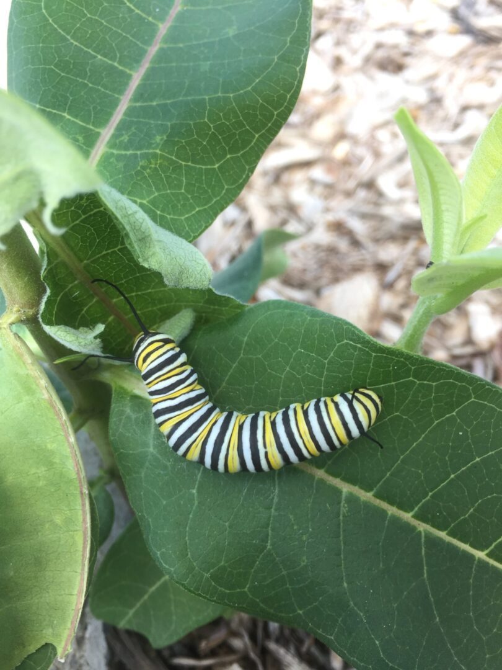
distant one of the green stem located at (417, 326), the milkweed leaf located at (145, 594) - The milkweed leaf
